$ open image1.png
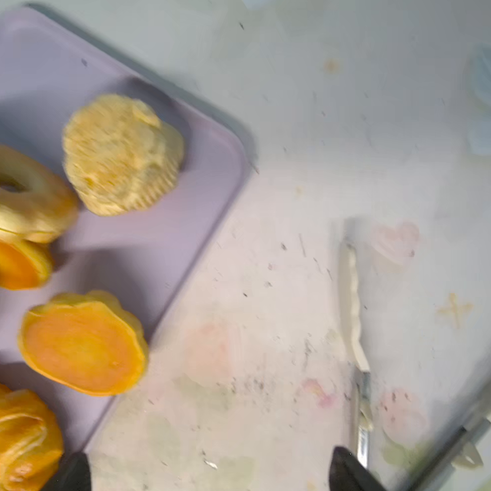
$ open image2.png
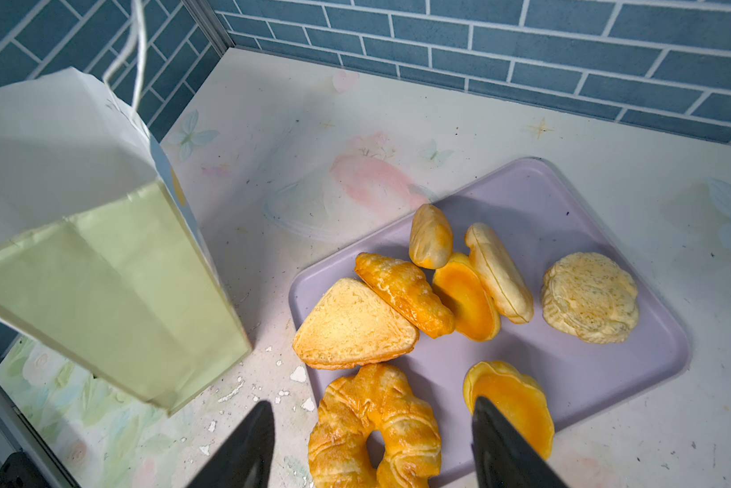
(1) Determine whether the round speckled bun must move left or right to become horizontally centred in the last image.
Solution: Left
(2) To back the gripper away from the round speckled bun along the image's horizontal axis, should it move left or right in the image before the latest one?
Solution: Right
